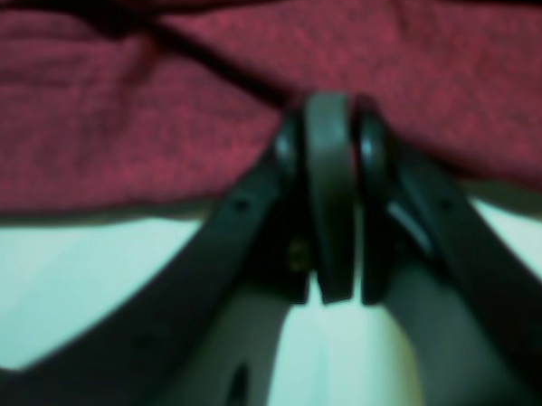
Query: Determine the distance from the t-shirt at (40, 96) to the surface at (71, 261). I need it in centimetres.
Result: Approximately 5 centimetres
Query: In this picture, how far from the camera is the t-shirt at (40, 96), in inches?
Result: Approximately 6 inches
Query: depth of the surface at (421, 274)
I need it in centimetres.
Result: Approximately 8 centimetres
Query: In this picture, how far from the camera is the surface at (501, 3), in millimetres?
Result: Approximately 139 millimetres
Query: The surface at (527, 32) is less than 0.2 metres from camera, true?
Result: Yes
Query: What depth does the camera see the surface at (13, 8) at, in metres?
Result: Approximately 0.16 metres
